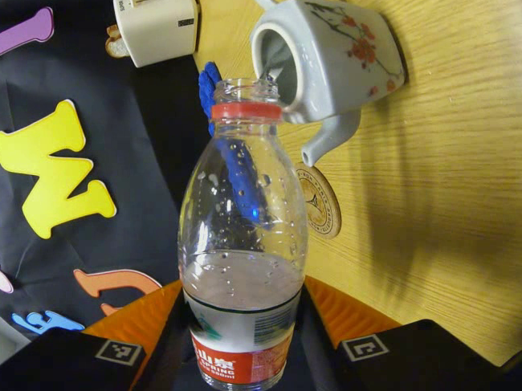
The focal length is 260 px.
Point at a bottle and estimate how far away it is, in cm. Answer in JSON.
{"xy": [243, 210], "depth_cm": 9.2}
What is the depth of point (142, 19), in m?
0.329
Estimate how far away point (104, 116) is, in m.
0.532
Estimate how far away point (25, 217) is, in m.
0.512
